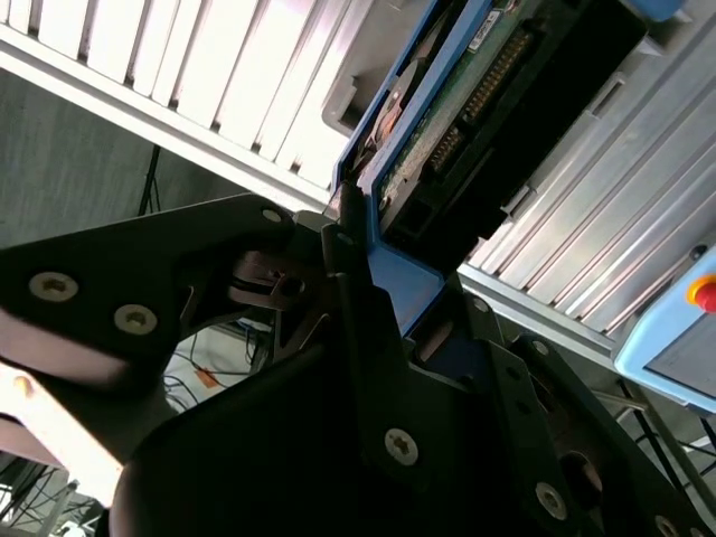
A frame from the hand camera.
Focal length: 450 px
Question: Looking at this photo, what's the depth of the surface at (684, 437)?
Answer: 1789 millimeters.

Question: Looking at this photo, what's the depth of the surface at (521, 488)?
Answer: 71 millimeters.

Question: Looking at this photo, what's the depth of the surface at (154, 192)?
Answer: 1243 millimeters.

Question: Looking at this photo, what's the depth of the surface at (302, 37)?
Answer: 359 millimeters.

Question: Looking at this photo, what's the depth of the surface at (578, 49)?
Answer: 102 millimeters.

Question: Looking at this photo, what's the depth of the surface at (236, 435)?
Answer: 64 millimeters.

